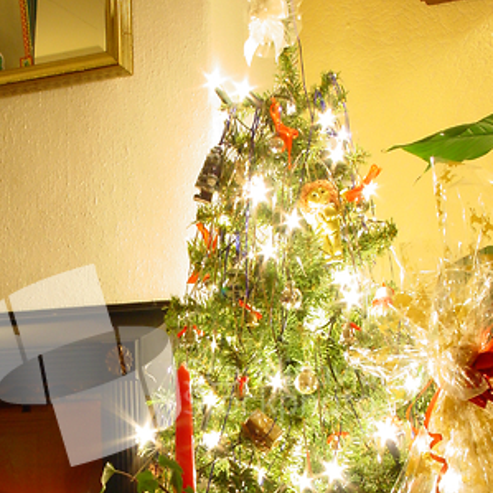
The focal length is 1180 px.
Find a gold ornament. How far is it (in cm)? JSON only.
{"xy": [323, 215], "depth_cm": 149.6}
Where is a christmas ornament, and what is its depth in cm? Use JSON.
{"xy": [271, 17], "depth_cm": 159.1}
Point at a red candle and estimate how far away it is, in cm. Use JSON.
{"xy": [185, 457], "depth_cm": 108.3}
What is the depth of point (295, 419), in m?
1.493
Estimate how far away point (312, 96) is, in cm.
155.6
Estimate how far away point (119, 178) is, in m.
2.109
